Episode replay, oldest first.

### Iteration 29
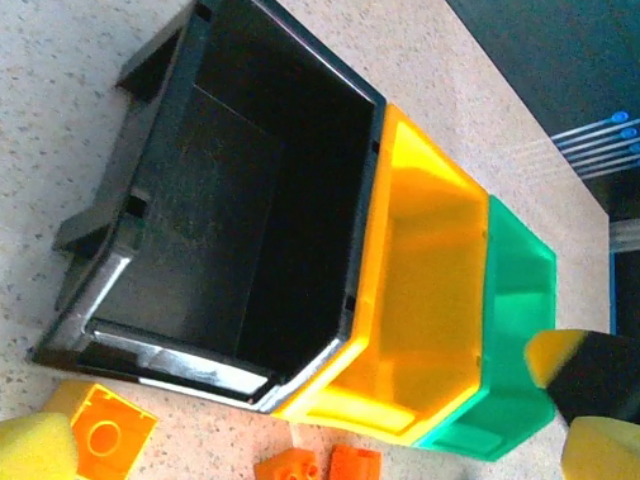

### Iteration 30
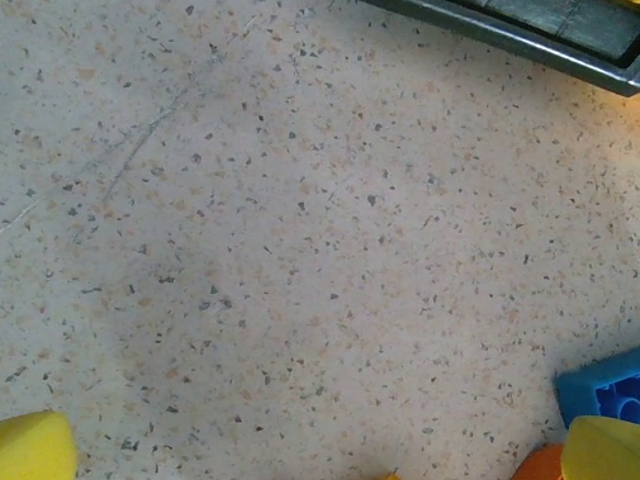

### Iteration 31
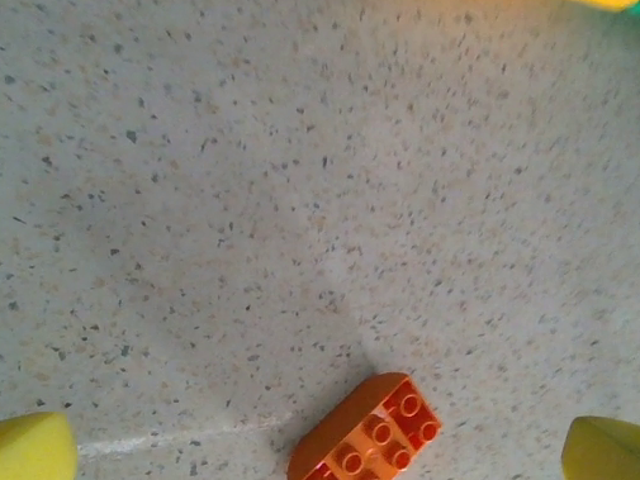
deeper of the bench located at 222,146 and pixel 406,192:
pixel 406,192
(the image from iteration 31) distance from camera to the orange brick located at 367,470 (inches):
7.6
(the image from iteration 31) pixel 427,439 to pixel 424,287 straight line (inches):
2.5
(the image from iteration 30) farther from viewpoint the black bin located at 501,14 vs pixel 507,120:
pixel 507,120
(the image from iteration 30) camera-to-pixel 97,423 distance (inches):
6.2
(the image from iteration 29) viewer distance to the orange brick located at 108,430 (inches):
7.4
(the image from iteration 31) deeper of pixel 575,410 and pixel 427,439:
pixel 575,410
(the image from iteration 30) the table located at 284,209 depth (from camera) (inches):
7.2
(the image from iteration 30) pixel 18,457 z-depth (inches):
3.0
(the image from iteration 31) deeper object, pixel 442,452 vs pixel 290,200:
pixel 442,452
